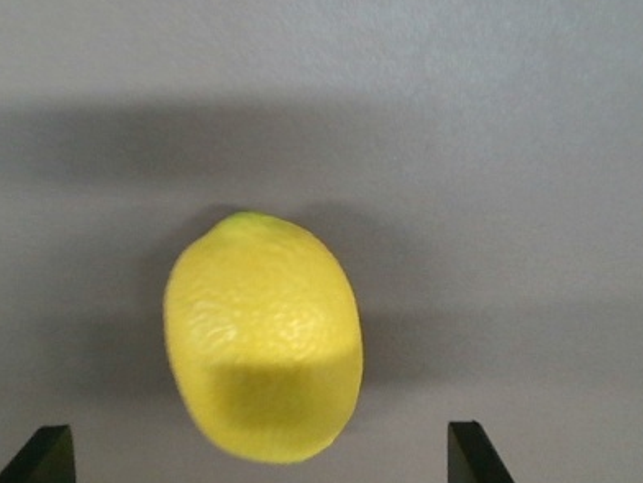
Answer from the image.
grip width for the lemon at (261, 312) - 6.5 centimeters.
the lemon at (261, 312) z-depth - 20.1 centimeters.
